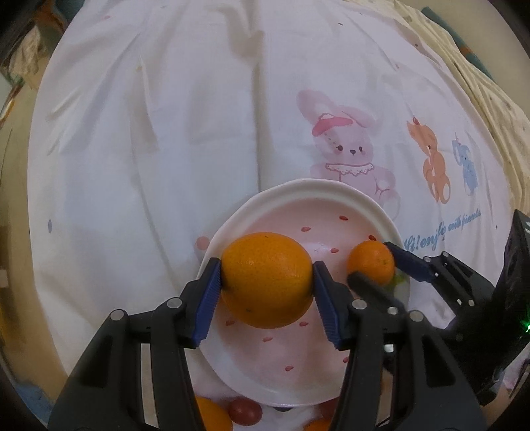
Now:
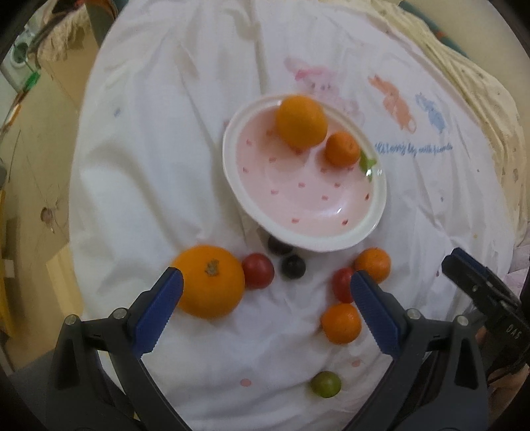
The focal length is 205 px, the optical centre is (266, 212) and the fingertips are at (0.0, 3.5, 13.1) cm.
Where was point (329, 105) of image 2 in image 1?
[356, 192]
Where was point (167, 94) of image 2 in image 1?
[111, 180]
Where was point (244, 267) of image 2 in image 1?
[229, 411]
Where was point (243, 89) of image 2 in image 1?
[230, 160]
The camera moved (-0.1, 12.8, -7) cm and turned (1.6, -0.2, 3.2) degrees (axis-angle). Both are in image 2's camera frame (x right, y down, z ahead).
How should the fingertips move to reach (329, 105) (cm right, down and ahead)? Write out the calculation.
In image 1: (356, 192)
Lens distortion: too large to triangulate
Estimated depth ≈ 24.2 cm
Right of the camera ≈ 8.6 cm
Down from the camera ≈ -14.6 cm
From the fingertips = (right, down, depth) - fingertips = (8.6, -14.6, 24.2) - (0.0, 3.5, 13.1) = (8.6, -18.1, 11.1) cm
Would closing now pinch that exact spot? no
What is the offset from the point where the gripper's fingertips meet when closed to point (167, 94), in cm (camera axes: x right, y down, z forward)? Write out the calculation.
In image 1: (111, 180)
Lens distortion: too large to triangulate
Estimated depth ≈ 19.6 cm
Right of the camera ≈ -11.9 cm
Down from the camera ≈ -14.3 cm
From the fingertips = (right, down, depth) - fingertips = (-11.9, -14.3, 19.6) - (0.0, 3.5, 13.1) = (-11.9, -17.8, 6.5) cm
Would closing now pinch that exact spot? no
